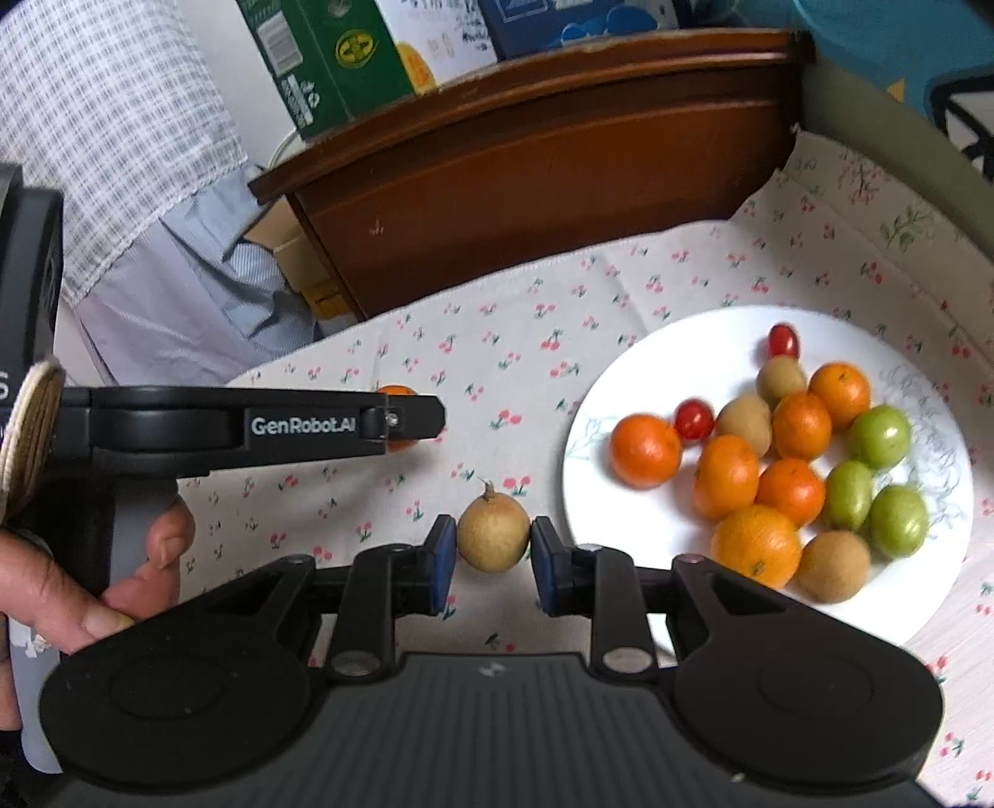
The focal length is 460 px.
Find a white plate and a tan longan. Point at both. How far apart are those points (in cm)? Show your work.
White plate: at (628, 386), depth ~ 23.7 cm
Tan longan: at (493, 531), depth ~ 13.8 cm
Offset across the image ~ 8.8 cm
Depth offset = 23.7 - 13.8 = 9.9 cm
Straight-line distance = sqrt(offset across the image**2 + depth offset**2) = sqrt(8.8**2 + 9.9**2) = 13.2 cm
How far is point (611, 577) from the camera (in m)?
0.08
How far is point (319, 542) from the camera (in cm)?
24.8
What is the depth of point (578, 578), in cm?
9.9
